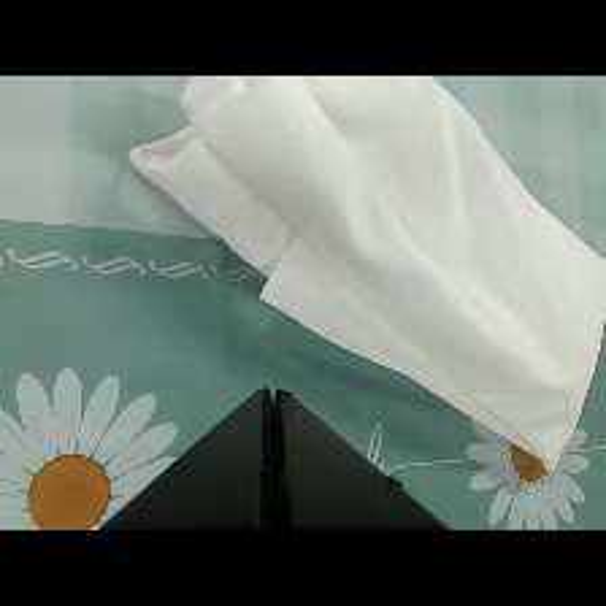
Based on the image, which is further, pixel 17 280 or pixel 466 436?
pixel 466 436

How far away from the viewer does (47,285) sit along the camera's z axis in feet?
1.044

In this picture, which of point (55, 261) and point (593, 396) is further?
point (593, 396)

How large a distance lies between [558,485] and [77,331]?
0.350m

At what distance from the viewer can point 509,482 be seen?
44.2 cm

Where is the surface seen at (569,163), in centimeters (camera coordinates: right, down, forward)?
(22.9, -12.0, 51.9)

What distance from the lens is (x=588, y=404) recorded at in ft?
1.616

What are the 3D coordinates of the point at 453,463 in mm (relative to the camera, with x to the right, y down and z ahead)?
(111, 98, 423)

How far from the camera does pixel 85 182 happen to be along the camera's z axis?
33.3cm

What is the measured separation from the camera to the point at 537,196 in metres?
0.496

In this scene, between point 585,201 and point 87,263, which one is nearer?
point 87,263

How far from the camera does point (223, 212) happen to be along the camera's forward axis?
35.2 cm

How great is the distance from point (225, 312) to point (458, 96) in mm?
247

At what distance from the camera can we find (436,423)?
422 mm

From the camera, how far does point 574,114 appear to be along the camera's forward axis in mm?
530

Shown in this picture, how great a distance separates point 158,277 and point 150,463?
9.7cm

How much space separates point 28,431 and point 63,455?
0.066 feet

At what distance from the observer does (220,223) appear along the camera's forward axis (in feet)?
1.161

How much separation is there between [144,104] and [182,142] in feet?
0.097

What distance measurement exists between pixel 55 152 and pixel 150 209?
0.055 meters

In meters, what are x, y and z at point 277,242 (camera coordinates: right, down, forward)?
(-0.003, -0.038, 0.347)
